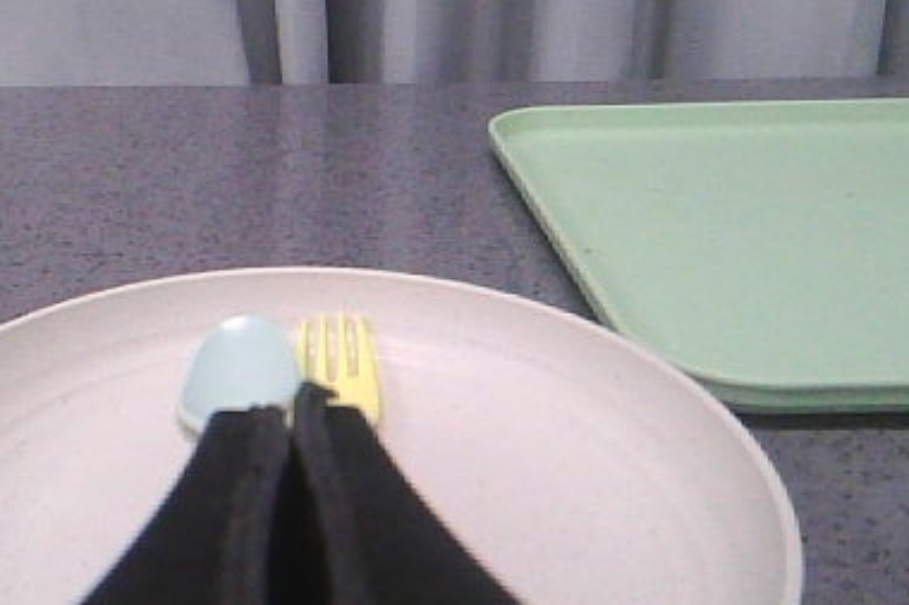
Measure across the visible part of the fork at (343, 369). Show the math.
Actual size ≈ 2.0 cm
Endpoints: (305, 374), (376, 365)
Size in the image = √((376 − 305)² + (374 − 365)²) = 72 px
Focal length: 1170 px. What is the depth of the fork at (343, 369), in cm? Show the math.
Distance = focal length × actual size / size in the image = 1170 × 2.0 / 72 = 32.5 cm
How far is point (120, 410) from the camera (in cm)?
31.5
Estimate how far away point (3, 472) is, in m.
0.285
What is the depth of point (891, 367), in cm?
33.9
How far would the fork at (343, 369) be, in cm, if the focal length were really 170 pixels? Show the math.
Distance = focal length × actual size / size in the image = 170 × 2.0 / 72 = 4.7 cm
